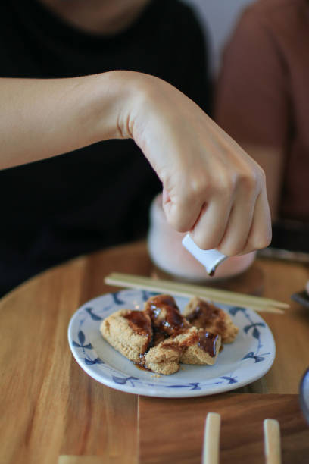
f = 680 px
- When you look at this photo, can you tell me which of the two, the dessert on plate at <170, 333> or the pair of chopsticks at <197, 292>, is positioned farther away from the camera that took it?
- The pair of chopsticks.
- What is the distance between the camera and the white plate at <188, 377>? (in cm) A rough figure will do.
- ~52 centimetres.
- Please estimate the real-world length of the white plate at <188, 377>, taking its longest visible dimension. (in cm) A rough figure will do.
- ~16 centimetres.
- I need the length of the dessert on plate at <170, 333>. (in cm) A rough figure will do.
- ~11 centimetres.
